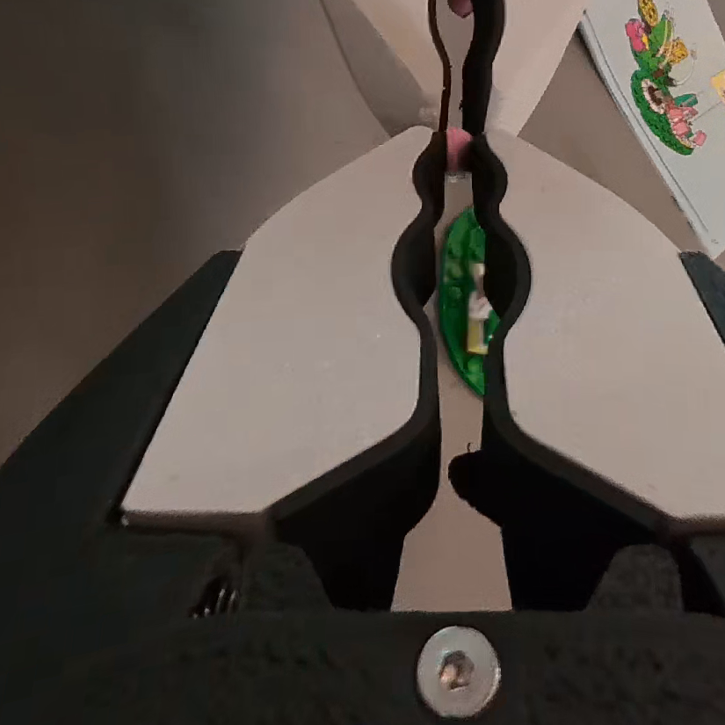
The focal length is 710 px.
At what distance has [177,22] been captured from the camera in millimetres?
225

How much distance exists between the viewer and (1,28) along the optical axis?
203 millimetres

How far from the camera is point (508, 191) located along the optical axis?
10.2cm

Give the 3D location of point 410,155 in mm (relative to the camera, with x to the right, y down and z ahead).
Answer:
(8, -34, 111)

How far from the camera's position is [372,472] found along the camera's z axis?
7.3 centimetres

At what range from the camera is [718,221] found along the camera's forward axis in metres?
0.333

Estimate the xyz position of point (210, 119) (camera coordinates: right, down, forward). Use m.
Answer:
(-0.048, -0.080, 0.226)

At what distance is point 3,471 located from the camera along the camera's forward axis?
7.8 centimetres

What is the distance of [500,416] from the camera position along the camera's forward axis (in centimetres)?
7.5

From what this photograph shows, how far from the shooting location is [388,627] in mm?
59
